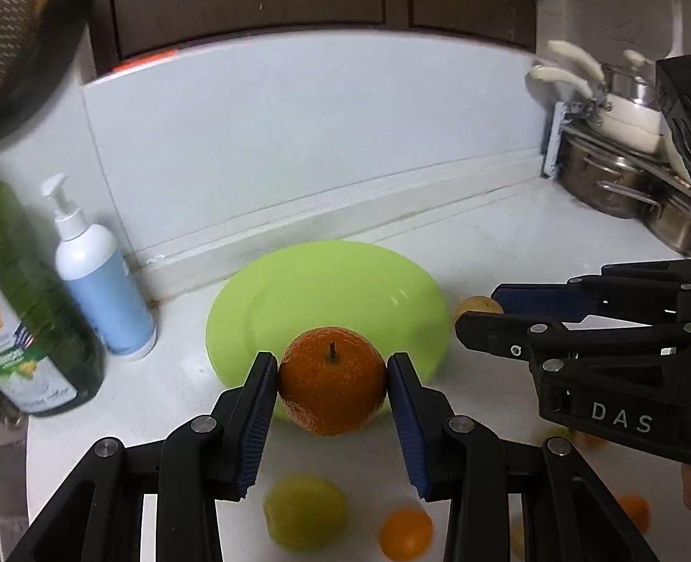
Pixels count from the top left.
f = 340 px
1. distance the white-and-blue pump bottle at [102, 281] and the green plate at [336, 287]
About 22.4 centimetres apart.
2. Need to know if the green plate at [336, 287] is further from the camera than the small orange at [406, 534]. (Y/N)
Y
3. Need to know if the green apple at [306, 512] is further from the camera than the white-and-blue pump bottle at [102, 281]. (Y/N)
N
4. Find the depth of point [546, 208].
Its depth is about 49.4 centimetres.
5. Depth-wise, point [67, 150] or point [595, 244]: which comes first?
Point [67, 150] sits closer.
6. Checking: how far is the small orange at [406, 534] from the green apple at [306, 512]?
Estimated: 5.9 centimetres.
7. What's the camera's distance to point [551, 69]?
That's 40.5 centimetres.
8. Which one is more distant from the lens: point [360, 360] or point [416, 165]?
It would be point [416, 165].
